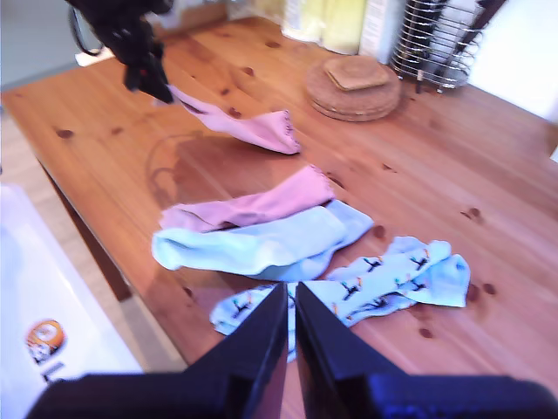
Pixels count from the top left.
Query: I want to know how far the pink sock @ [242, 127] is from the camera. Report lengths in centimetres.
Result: 63.1 centimetres.
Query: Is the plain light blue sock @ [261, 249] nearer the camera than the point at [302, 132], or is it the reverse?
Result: The plain light blue sock @ [261, 249].
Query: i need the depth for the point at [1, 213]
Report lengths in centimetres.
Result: 52.5 centimetres.
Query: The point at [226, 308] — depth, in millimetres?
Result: 433 millimetres.
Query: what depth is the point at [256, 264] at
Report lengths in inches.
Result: 17.1 inches.
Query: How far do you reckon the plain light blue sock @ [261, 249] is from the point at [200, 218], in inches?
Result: 4.7 inches.
